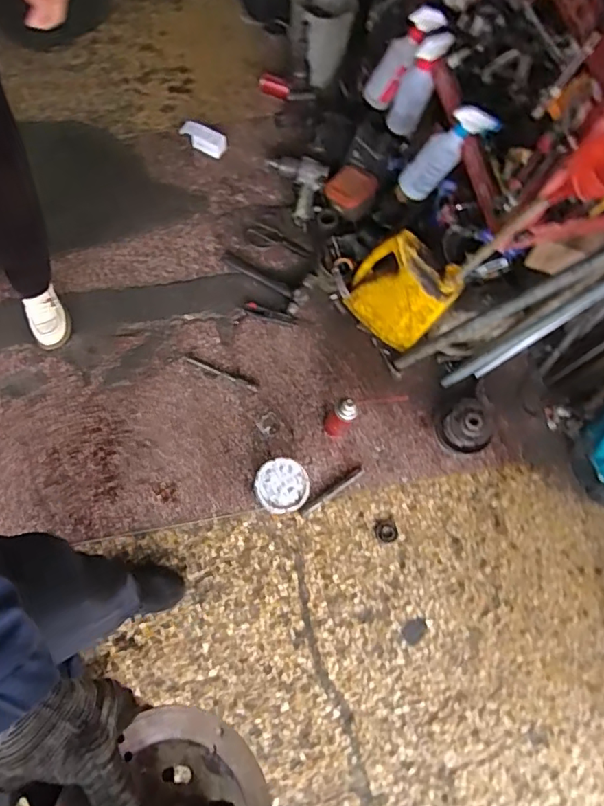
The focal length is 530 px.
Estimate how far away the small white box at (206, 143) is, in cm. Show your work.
Edges: (180, 127), (226, 150)
Real size ≈ 15.3 cm
Size in pixels = √((226 − 180)² + (150 − 127)²) = 51 px
Depth = focal length × real size ÷ size in pixels = 530 × 15.3 ÷ 51 = 159.0 cm
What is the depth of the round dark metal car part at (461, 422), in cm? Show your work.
Edges: (435, 426), (494, 426)
Real size ≈ 14.6 cm
Size in pixels = 494 − 435 = 59 px
Depth = focal length × real size ÷ size in pixels = 530 × 14.6 ÷ 59 = 131.2 cm
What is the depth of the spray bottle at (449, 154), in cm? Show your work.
Edges: (400, 193), (485, 111)
Real size ≈ 25.3 cm
Size in pixels = √((485 − 400)² + (193 − 111)²) = 118 px
Depth = focal length × real size ÷ size in pixels = 530 × 25.3 ÷ 118 = 113.6 cm
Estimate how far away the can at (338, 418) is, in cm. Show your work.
Edges: (355, 402), (325, 434)
Real size ≈ 10.1 cm
Size in pixels = √((355 − 325)² + (434 − 402)²) = 44 px
Depth = focal length × real size ÷ size in pixels = 530 × 10.1 ÷ 44 = 121.7 cm
